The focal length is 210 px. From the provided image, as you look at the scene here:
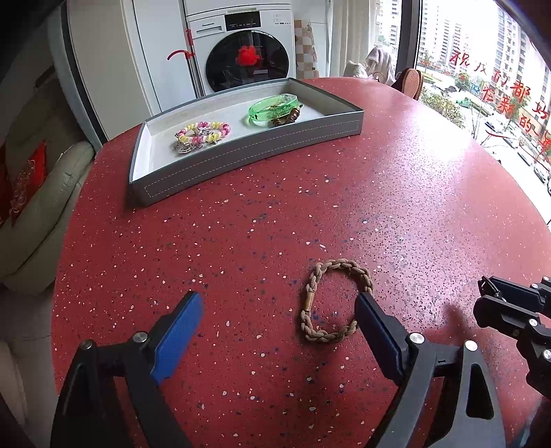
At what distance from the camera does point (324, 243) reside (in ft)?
0.53

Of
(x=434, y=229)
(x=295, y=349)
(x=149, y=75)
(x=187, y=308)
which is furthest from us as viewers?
(x=149, y=75)

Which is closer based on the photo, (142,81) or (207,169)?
(207,169)

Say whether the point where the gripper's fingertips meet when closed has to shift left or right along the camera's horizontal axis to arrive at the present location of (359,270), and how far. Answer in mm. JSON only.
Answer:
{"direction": "right", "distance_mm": 58}

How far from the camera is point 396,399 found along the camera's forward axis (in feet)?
0.14

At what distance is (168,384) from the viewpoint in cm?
10.5

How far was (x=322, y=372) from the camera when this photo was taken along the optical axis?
109mm

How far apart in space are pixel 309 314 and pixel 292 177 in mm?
133

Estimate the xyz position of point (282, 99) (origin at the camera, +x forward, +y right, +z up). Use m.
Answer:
(0.278, 0.008, 0.210)

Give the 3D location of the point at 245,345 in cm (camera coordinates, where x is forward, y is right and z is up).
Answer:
(12.2, -2.1, -7.0)

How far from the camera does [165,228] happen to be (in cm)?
18.1

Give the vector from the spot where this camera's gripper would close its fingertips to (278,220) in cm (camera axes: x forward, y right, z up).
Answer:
(4.7, 0.1, 4.8)

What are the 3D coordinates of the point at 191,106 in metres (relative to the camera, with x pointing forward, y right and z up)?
(0.308, -0.154, 0.232)

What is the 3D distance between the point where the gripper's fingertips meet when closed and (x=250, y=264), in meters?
0.03

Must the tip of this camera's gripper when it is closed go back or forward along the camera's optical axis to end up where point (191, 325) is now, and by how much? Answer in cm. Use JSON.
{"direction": "back", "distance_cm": 3.6}

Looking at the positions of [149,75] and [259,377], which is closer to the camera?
[259,377]

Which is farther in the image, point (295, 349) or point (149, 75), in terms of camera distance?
point (149, 75)

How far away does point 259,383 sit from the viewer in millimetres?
107

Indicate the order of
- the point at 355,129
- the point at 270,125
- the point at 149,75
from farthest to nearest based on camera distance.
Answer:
the point at 149,75 → the point at 270,125 → the point at 355,129

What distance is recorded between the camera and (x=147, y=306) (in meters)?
0.14

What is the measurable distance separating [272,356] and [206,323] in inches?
1.96

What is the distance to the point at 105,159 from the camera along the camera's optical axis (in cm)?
30.1

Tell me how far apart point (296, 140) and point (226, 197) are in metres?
0.10

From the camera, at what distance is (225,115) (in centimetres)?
31.0

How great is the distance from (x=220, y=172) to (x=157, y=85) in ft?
3.90

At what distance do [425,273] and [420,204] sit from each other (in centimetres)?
8.0

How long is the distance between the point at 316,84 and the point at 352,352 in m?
0.53
